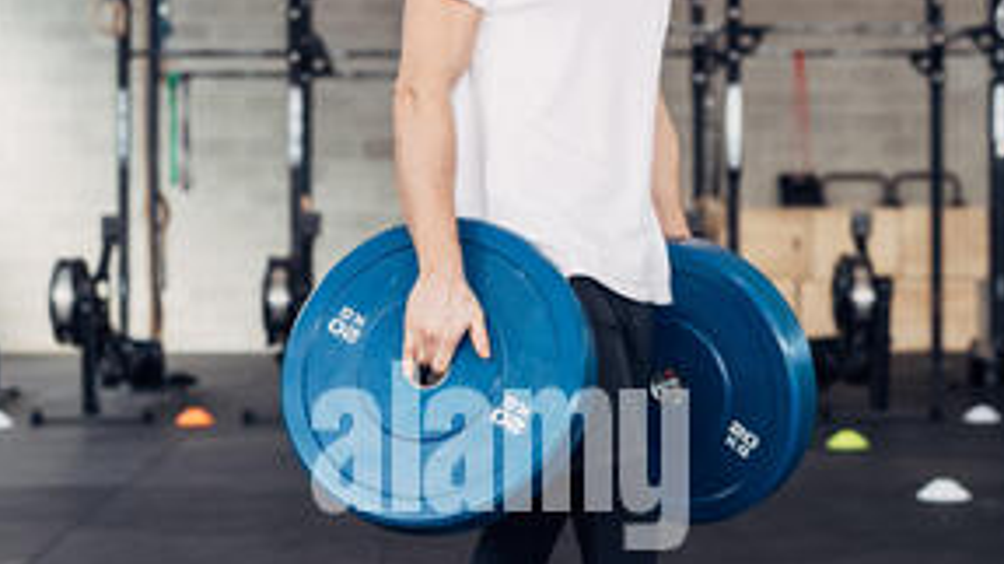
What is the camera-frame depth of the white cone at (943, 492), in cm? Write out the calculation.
Edges: (915, 494), (972, 494)
Actual size parallel to the image plane ≈ 17.2 cm
Size in pixels = 972 - 915 = 57 px
Focal length ≈ 2040 px
Depth = focal length × actual size / size in pixels = 2040 × 17.2 / 57 = 615.6 cm
